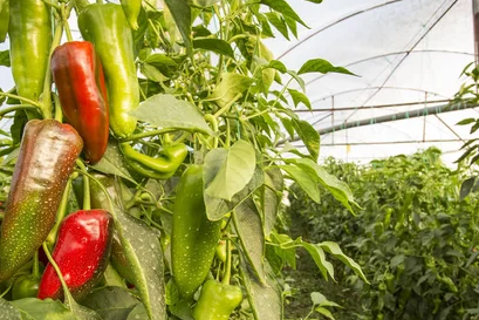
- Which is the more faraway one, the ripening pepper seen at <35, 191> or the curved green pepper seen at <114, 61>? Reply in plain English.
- The curved green pepper is more distant.
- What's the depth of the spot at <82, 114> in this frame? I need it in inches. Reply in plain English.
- 18.7in, roughly.
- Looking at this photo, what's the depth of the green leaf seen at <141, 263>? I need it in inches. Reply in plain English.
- The camera is 18.6in from the green leaf seen at <141, 263>.
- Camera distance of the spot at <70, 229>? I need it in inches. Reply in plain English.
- About 18.7in from the camera.
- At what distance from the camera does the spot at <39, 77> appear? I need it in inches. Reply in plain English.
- Estimated at 20.5in.
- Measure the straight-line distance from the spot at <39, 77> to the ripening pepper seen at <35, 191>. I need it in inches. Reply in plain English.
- My estimate is 5.5in.
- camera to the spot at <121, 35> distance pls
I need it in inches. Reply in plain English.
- 20.5in or so.
